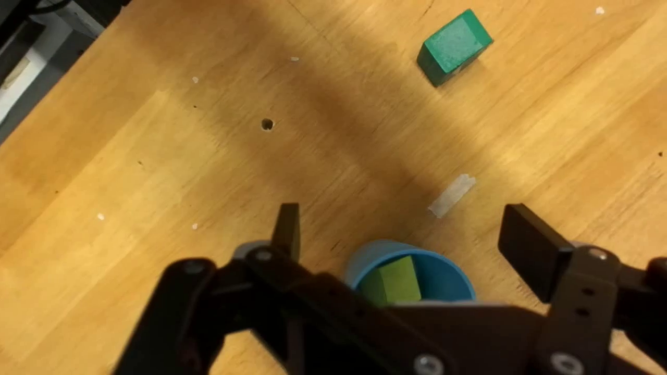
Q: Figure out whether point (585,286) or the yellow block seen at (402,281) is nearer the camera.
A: Point (585,286).
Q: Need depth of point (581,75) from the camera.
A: 0.292 m.
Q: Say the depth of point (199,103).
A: 0.321 m.
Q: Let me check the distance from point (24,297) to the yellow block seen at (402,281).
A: 0.335 m.
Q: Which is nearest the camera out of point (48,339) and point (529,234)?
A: Point (529,234).
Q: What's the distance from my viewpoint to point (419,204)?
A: 0.305 m.
